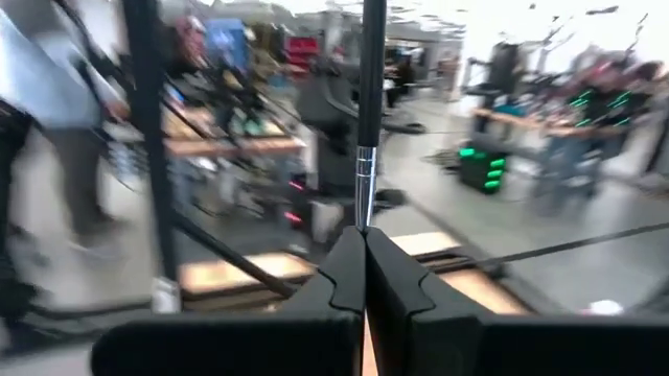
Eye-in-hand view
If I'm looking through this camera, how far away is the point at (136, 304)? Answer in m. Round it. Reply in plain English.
That's 0.7 m.

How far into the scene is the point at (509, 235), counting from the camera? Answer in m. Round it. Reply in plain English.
Estimated at 2.8 m.

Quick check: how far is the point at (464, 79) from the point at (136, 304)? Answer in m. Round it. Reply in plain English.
I get 4.3 m.

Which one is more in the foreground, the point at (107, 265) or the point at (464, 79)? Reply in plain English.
That's the point at (107, 265).

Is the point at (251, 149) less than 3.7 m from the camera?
Yes.

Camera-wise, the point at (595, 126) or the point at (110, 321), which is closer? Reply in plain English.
The closer one is the point at (110, 321).

